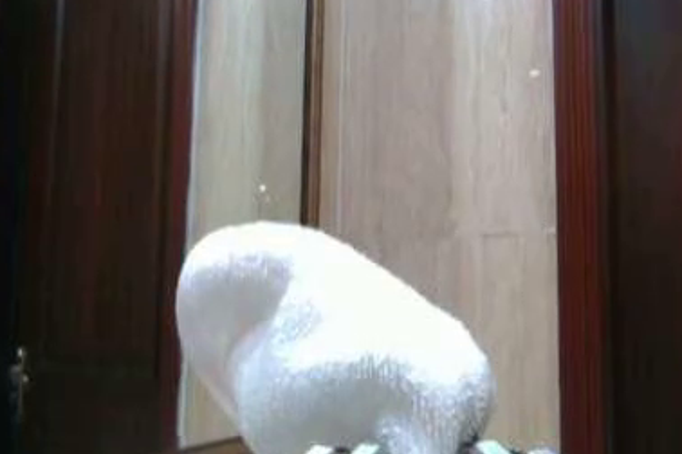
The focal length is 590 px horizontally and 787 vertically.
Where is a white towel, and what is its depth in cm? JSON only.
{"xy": [316, 346], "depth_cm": 19.6}
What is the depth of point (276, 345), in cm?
20.2
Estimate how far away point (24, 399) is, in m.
1.447
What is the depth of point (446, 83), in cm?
99.0
